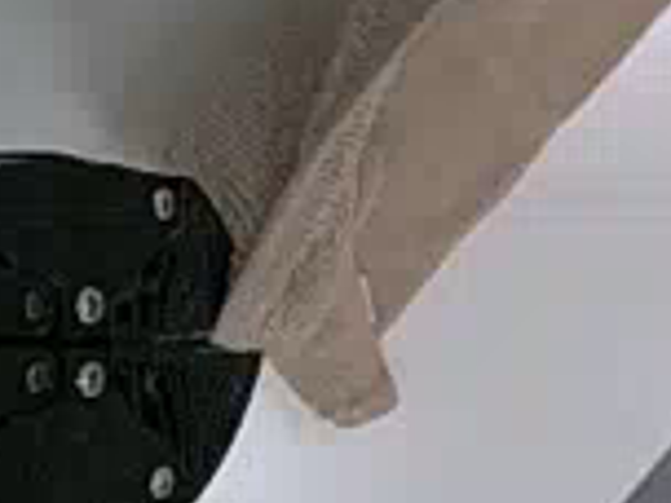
the towel seen at (509, 99) depth (from camera)	43.5 cm
distance from the towel seen at (509, 99) to the spot at pixel (452, 500)	22.0 cm
farther object (the spot at pixel (540, 355) | the spot at pixel (425, 63))	the spot at pixel (540, 355)
the spot at pixel (558, 2) distance from the spot at pixel (540, 355)	18.6 cm
the spot at pixel (606, 289) z-depth	51.7 cm
distance camera to the spot at pixel (403, 315)	45.4 cm
